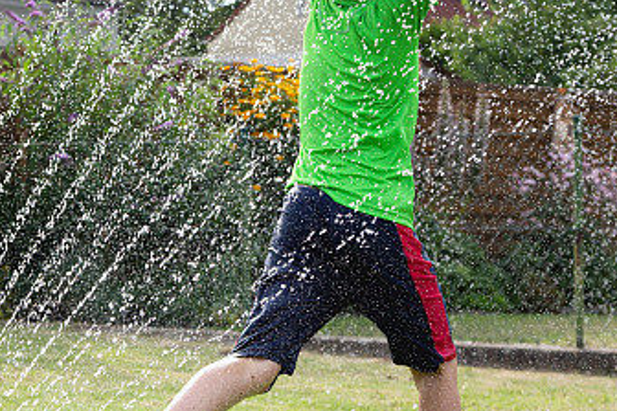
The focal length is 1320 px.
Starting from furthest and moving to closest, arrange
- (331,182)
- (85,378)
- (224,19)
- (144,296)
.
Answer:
(224,19) → (144,296) → (85,378) → (331,182)

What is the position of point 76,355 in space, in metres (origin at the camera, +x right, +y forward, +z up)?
(-1.39, 7.94, -0.90)

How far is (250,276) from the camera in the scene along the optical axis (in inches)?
375

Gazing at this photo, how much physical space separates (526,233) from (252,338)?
7.54 m

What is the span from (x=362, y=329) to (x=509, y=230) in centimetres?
171

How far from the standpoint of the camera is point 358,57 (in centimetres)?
332

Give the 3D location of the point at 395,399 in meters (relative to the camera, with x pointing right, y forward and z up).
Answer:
(0.43, 6.40, -0.95)

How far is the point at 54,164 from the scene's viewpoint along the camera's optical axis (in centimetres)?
981

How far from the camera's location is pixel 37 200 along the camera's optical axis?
32.7 feet

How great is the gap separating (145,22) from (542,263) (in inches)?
147

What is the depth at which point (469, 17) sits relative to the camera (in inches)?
763

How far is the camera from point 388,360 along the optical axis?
8093 mm

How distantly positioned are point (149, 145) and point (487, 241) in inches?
110

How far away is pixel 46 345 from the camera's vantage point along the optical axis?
850 cm

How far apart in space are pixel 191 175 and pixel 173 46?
67.2 inches

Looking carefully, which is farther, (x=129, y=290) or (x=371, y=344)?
(x=129, y=290)

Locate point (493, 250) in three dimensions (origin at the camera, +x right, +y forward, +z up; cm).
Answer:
(148, 1055, -36)

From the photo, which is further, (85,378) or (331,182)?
(85,378)

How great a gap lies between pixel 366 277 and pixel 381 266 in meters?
0.05

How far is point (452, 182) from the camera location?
10.5 metres

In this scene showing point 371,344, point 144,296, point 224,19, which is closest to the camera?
point 371,344

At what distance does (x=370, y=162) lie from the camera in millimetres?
3260

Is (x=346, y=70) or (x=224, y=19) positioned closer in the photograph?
(x=346, y=70)
